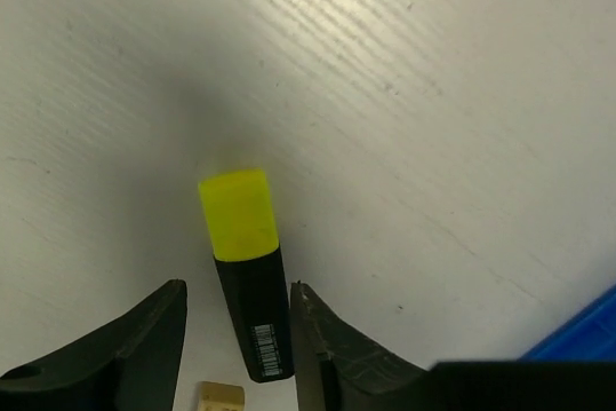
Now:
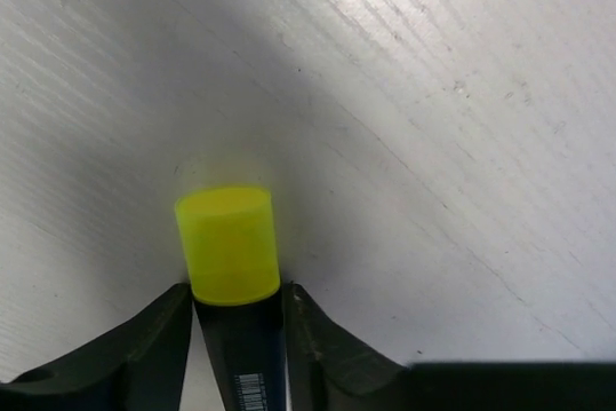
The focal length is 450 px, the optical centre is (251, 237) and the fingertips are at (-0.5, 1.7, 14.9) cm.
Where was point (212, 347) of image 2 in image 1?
[230, 301]
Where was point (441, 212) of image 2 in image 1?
[395, 182]
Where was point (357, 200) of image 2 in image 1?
[330, 178]
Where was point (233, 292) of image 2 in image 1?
[244, 249]
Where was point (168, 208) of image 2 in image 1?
[192, 190]
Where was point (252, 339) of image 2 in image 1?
[258, 288]
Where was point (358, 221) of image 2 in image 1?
[333, 194]
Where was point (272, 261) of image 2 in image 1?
[271, 222]
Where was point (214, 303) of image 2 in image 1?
[229, 260]
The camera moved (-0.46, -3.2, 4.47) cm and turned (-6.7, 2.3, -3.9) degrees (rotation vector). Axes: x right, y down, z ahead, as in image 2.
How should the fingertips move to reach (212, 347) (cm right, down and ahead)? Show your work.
Match in image 1: (230, 301)
Lens distortion: small
Corrected for the turn = (230, 301) rotated by (6.7, -2.3, 3.9) degrees = (210, 246)
Shift in y = 246 - 347 = -101 px
Pixels from centre = 246 - 237 = 9 px
Depth = (focal length * move down - pixels from centre * move ahead) / shift = (450 * (-3.2) - 9 * 4.47) / (-101) = (-1440 - 40.23) / (-101) = -1480.23 / (-101) = 14.7 cm
Right of the camera = (x - centre x) * depth / focal length = (212 - 251) * 14.7 / 450 = -1.3 cm
Down from the camera = (y - centre y) * depth / focal length = (347 - 237) * 14.7 / 450 = 3.6 cm
Offset = (right, down, depth) - fingertips = (-1.3, 3.6, 14.7) - (-0.5, 1.7, 14.9) = (-0.8, 1.9, -0.2) cm
Between the fingers? maybe
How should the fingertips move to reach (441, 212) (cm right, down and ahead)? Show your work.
Match in image 1: (395, 182)
Lens distortion: small
Corrected for the turn = (395, 182) rotated by (6.7, -2.3, 3.9) degrees = (383, 138)
Shift in y = 138 - 212 = -74 px
Pixels from centre = 138 - 237 = -99 px
Depth = (focal length * move down - pixels from centre * move ahead) / shift = (450 * (-3.2) - (-99) * 4.47) / (-74) = (-1440 - (-442.53)) / (-74) = -997.47 / (-74) = 13.5 cm
Right of the camera = (x - centre x) * depth / focal length = (441 - 251) * 13.5 / 450 = 5.7 cm
Down from the camera = (y - centre y) * depth / focal length = (212 - 237) * 13.5 / 450 = -0.8 cm
Offset = (right, down, depth) - fingertips = (5.7, -0.8, 13.5) - (-0.5, 1.7, 14.9) = (6.2, -2.5, -1.4) cm
Between the fingers? no
